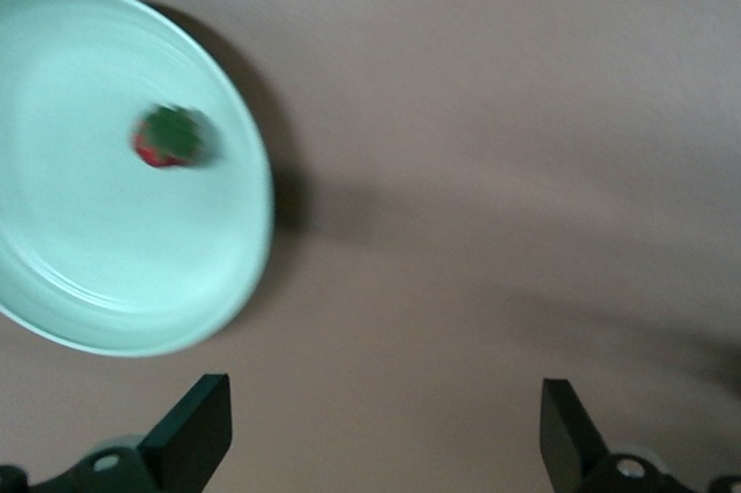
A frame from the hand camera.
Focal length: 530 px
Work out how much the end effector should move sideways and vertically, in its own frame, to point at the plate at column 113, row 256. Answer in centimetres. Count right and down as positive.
-16.7, -2.2
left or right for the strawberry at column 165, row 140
left
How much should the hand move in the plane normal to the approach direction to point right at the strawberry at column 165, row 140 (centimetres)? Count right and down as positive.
-11.4, -8.7
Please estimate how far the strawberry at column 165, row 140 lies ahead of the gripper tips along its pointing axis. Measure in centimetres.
10.0
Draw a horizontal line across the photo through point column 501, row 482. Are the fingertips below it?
no
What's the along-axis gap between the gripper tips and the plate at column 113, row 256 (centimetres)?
14.1
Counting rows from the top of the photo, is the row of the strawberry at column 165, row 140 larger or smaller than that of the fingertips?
smaller
